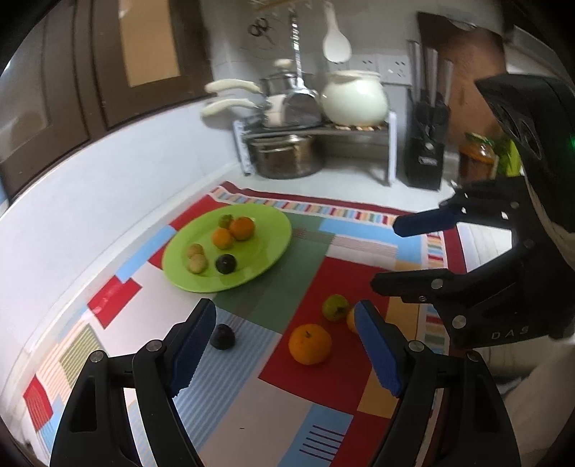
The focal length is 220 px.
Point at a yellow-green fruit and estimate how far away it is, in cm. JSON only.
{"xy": [334, 308], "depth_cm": 21.5}
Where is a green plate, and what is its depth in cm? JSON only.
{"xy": [256, 253], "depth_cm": 33.0}
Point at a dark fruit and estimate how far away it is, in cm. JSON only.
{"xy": [222, 339], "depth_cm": 20.7}
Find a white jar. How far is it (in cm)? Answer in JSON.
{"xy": [354, 98], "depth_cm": 35.9}
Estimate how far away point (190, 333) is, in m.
0.080
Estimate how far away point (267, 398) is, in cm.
17.0
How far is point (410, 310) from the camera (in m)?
0.218
